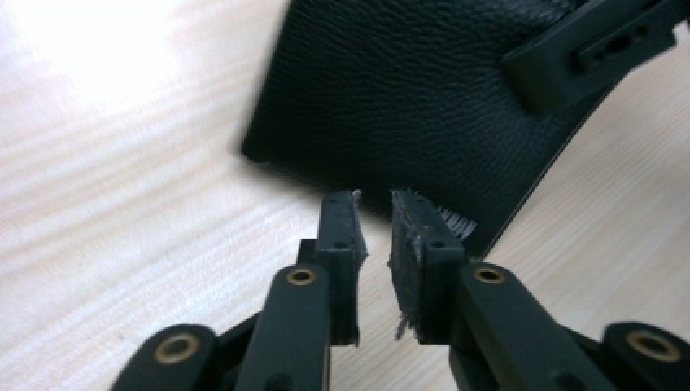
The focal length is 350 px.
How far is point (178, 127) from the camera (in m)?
0.16
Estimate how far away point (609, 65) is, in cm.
10.8
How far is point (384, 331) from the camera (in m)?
0.14
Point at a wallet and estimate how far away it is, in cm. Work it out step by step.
Location: (407, 90)
Edges: (283, 26), (563, 145)
Size in pixels = √((563 − 283)² + (145 − 26)²) = 304 px
Physical size ≈ 11.7 cm
Distance from the camera = focal length × physical size ÷ size in pixels = 350 × 11.7 ÷ 304 = 13.5 cm
